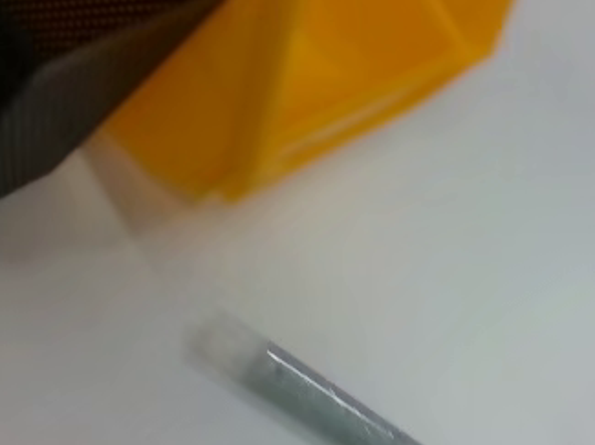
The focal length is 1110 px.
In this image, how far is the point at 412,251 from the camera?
0.426 m

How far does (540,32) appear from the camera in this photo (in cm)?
55.1

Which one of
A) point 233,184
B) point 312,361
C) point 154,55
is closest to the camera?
point 154,55

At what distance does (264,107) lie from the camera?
0.969ft

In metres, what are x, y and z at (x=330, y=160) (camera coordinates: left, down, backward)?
(-0.012, -0.023, -0.420)

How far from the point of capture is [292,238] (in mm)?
390

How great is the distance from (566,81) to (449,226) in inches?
5.51

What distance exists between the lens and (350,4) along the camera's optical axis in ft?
1.353

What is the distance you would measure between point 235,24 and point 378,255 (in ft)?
0.481

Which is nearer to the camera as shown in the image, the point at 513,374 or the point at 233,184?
the point at 233,184

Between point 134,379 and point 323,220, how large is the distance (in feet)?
0.351

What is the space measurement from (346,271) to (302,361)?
0.146 feet

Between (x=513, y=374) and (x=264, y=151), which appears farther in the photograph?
(x=513, y=374)

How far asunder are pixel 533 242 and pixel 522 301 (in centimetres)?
3.3

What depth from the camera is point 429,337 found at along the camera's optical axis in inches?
16.23

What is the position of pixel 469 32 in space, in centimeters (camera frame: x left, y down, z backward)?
(-6.0, -6.7, -39.7)

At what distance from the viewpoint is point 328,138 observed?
1.219 feet

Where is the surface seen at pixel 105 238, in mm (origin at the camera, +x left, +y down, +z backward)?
(59, 5, -342)

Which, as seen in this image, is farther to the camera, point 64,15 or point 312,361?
point 312,361

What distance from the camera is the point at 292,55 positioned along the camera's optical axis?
0.289m

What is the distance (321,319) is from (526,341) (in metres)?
0.104

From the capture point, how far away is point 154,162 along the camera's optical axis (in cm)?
34.4

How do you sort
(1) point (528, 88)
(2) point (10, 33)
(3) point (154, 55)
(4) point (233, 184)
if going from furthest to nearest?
1. (1) point (528, 88)
2. (4) point (233, 184)
3. (3) point (154, 55)
4. (2) point (10, 33)
